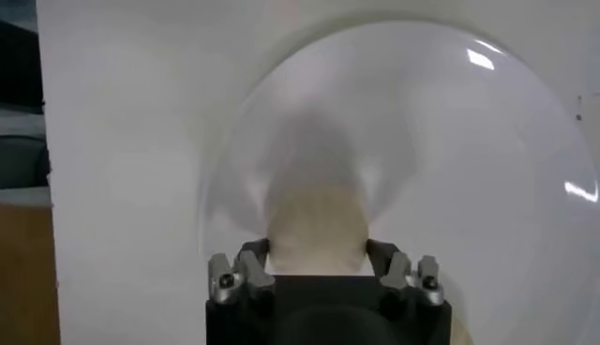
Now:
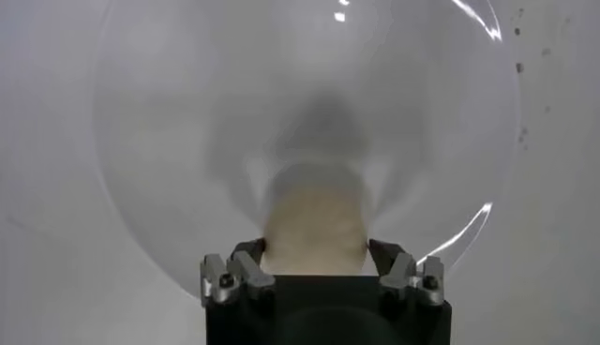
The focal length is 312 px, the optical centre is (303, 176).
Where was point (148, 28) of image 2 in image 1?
[245, 167]
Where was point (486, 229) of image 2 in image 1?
[581, 314]
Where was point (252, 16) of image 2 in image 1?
[337, 140]
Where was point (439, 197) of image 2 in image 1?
[529, 287]
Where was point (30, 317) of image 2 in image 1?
out of view
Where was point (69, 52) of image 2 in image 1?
[166, 191]
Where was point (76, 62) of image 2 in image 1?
[173, 200]
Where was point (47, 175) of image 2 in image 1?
[152, 313]
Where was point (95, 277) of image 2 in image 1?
out of view
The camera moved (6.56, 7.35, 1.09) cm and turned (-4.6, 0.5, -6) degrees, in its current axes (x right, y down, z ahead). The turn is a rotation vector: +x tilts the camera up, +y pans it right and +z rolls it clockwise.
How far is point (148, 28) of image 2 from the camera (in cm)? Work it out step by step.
Match in image 1: (245, 167)
Lens distortion: small
With the camera's turn undone = (245, 167) rotated by (4.6, -0.5, 6) degrees = (244, 136)
Shift in y = 136 − 28 = 108 px
Pixels from centre = 136 − 176 = -40 px
Depth = (focal length × move down − pixels from centre × move ahead) ÷ shift = (312 × 7.35 − (-40) × 1.09) ÷ 108 = (2293.2 − (-43.6)) ÷ 108 = 2336.8 ÷ 108 = 21.6 cm
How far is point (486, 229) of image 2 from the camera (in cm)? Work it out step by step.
Match in image 1: (581, 314)
Lens distortion: small
With the camera's turn undone = (581, 314) rotated by (4.6, -0.5, 6) degrees = (553, 311)
Shift in y = 311 − 229 = 82 px
Pixels from centre = 311 − 176 = 135 px
Depth = (focal length × move down − pixels from centre × move ahead) ÷ shift = (312 × 7.35 − 135 × 1.09) ÷ 82 = (2293.2 − 147.15) ÷ 82 = 2146.05 ÷ 82 = 26.2 cm
